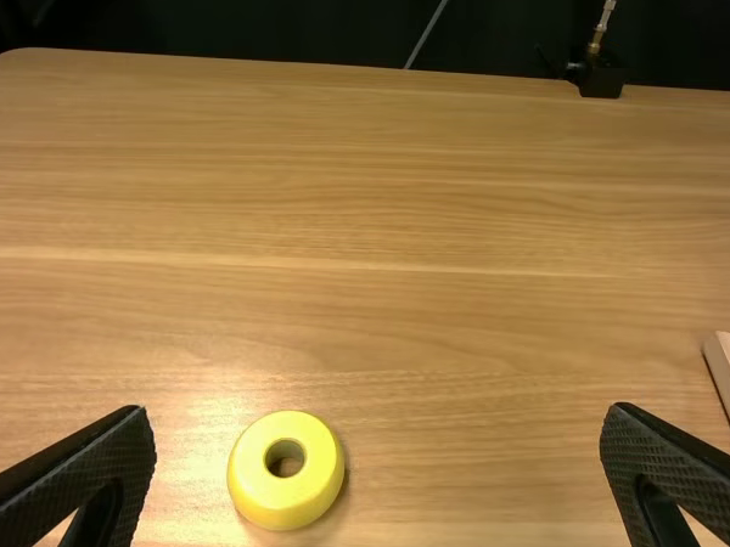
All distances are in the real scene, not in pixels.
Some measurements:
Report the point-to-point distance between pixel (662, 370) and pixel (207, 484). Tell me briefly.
24.3 centimetres
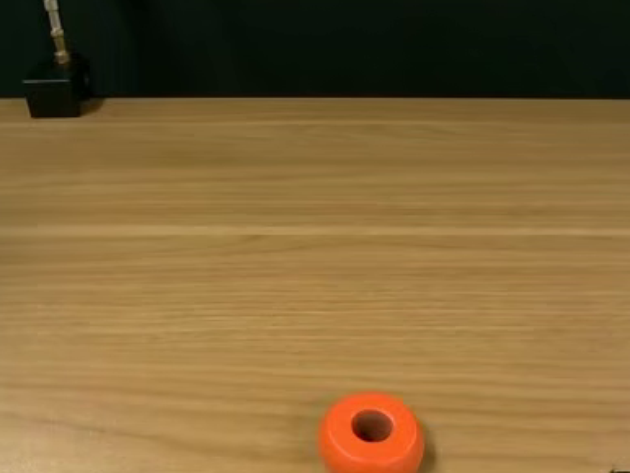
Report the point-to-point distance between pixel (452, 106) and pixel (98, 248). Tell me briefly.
35.1 centimetres
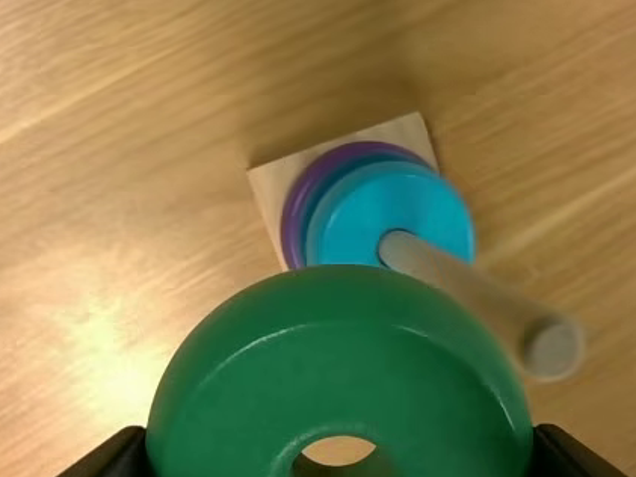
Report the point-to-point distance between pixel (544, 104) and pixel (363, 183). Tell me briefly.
12.9 centimetres
